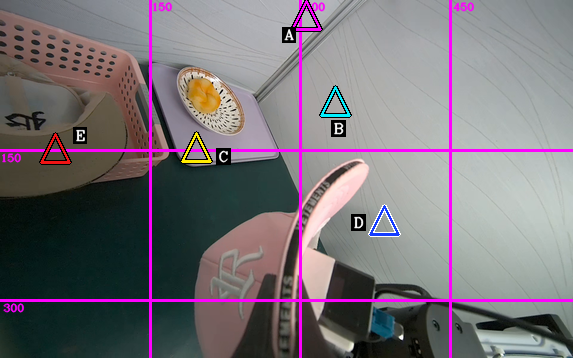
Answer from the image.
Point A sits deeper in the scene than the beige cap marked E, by 377 millimeters.
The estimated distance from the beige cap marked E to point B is 680 millimeters.
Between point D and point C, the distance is 604 millimeters.
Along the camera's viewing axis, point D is 655 millimeters out.
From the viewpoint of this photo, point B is 701 millimeters away.
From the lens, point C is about 487 millimeters away.
